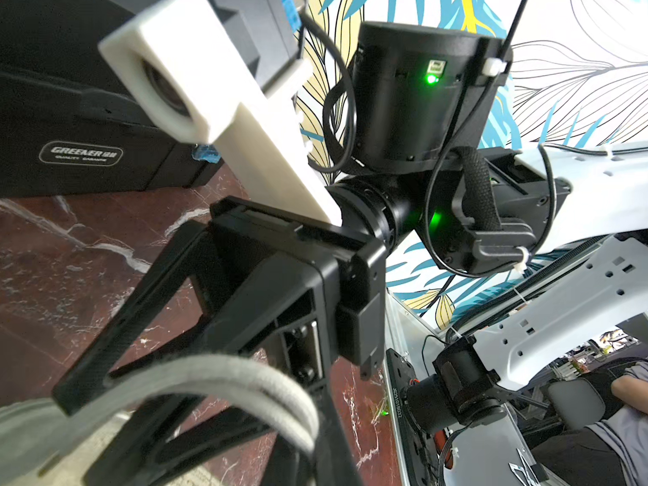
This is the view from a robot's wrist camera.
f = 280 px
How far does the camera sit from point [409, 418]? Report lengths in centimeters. 42.3 cm
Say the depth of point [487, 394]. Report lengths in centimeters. 36.8 cm
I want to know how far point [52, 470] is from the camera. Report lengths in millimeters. 117 mm
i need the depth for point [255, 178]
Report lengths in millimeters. 114 mm
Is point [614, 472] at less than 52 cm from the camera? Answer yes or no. No
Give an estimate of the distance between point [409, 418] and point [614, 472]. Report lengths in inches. 44.6 in
